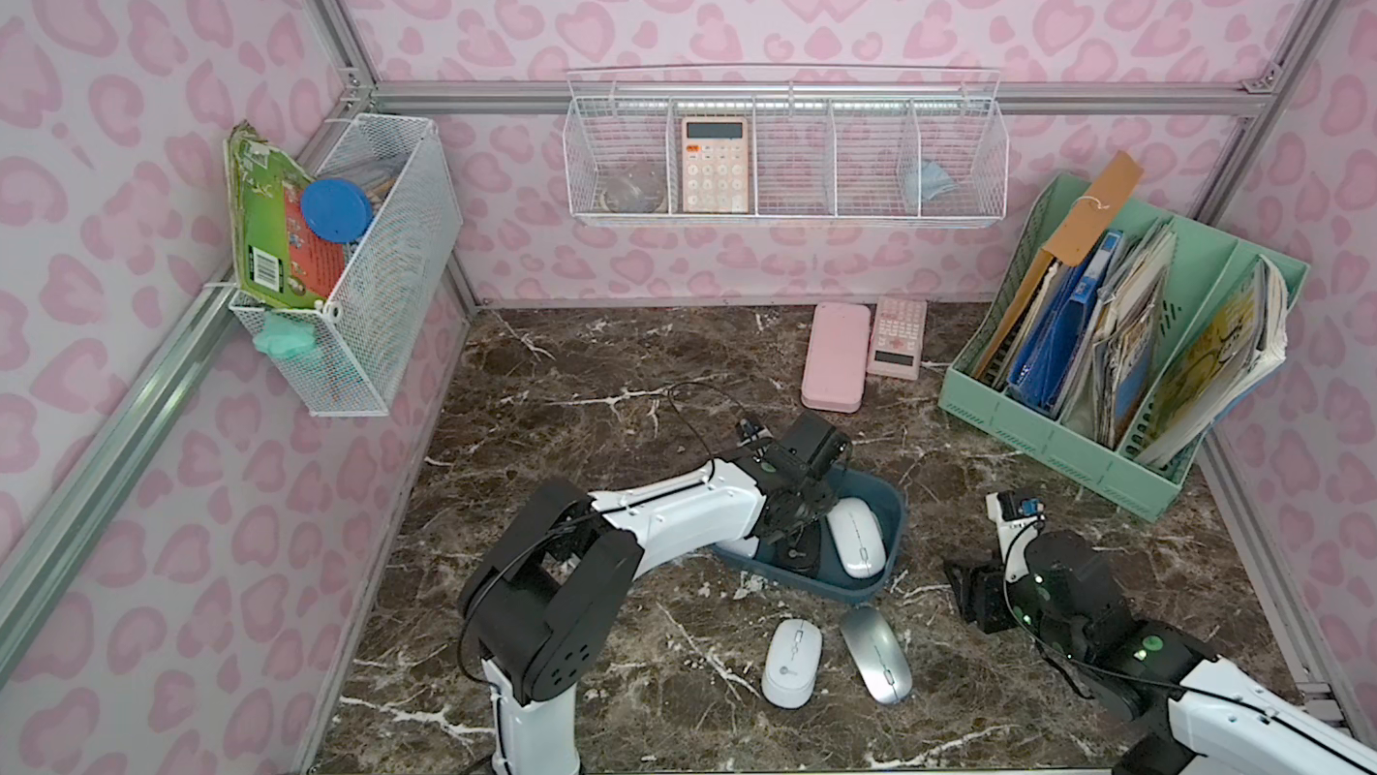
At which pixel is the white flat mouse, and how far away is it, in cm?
(790, 670), 82.4 cm
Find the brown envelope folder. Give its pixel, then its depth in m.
(1118, 181), 0.920 m
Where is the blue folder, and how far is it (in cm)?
(1046, 356), 99.9 cm
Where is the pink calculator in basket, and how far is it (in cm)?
(715, 152), 96.0 cm
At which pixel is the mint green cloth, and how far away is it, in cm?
(290, 336), 64.3 cm
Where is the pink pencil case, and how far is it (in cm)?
(838, 352), 114.1 cm
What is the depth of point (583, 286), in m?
1.243
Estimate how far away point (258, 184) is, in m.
0.714
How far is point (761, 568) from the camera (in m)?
0.900
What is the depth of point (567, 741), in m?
0.619
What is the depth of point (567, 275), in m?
1.228
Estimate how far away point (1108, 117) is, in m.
1.019
